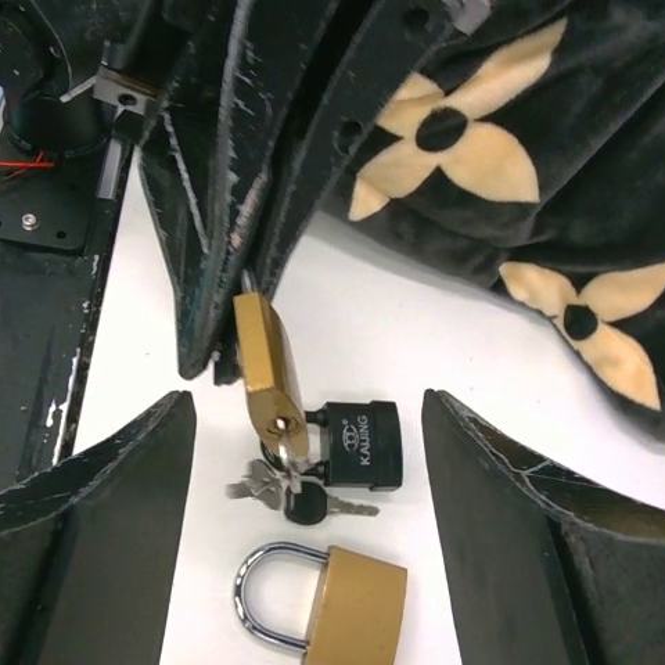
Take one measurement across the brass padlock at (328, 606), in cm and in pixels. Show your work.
Real size ≈ 9.7 cm
Edge pixels: (234, 597), (401, 613)
Size in the image = √((401 − 234)² + (613 − 597)²) = 168 px
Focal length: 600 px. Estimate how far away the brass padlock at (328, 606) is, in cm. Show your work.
Depth = focal length × real size ÷ size in the image = 600 × 9.7 ÷ 168 = 34.6 cm
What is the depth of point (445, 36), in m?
0.151
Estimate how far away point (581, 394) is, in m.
0.476
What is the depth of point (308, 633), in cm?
34.0
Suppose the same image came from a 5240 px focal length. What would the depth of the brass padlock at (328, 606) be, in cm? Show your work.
Depth = focal length × real size ÷ size in the image = 5240 × 9.7 ÷ 168 = 302.5 cm
